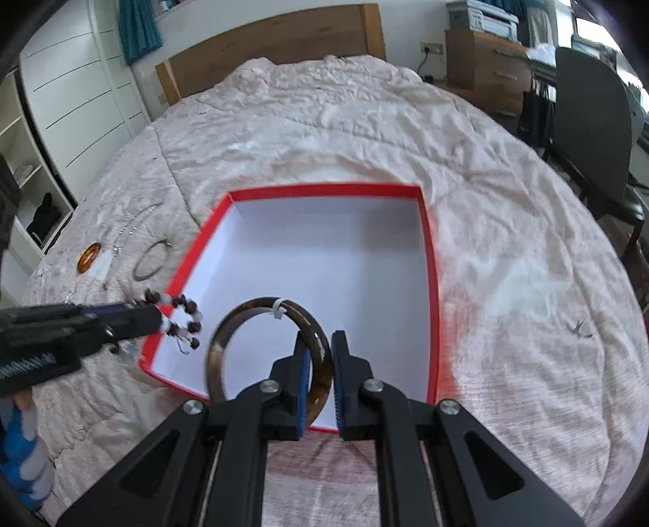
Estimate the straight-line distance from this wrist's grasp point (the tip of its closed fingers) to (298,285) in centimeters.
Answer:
9.1

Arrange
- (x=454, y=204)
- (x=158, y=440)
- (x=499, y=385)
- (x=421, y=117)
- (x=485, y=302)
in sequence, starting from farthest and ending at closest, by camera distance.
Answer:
(x=421, y=117) → (x=454, y=204) → (x=485, y=302) → (x=499, y=385) → (x=158, y=440)

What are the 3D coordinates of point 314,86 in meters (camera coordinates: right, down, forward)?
(-0.026, -0.701, 0.745)

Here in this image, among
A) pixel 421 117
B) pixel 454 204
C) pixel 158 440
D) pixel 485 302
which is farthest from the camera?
pixel 421 117

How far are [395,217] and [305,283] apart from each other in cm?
10.8

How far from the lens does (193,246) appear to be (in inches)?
8.55

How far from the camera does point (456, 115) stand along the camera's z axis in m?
0.372

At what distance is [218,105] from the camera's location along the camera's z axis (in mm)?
859

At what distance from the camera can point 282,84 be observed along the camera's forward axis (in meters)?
0.838

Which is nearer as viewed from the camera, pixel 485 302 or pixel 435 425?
pixel 435 425

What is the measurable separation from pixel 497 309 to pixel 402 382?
91mm

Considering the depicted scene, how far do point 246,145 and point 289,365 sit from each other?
474 millimetres

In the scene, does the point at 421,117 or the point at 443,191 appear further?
the point at 421,117

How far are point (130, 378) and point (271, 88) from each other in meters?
1.129

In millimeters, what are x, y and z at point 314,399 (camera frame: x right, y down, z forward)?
(-3, 55, 98)

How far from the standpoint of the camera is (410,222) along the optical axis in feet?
0.721

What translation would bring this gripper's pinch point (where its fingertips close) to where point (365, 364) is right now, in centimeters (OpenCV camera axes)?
(1.7, 0.0, -3.5)

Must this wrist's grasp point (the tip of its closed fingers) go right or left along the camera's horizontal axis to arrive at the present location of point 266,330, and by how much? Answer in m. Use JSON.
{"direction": "left", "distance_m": 0.045}

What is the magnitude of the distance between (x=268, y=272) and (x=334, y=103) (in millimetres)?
569

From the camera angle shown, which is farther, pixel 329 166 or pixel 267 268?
pixel 329 166

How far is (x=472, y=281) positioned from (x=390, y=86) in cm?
80.2

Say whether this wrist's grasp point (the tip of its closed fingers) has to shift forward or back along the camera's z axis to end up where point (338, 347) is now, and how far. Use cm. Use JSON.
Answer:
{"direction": "back", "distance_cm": 2.5}

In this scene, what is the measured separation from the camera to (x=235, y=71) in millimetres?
938

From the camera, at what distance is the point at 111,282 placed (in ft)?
0.822

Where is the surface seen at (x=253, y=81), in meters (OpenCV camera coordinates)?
(-0.323, -0.919, 0.901)

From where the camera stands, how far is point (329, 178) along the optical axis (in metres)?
0.299

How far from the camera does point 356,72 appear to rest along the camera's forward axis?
814mm
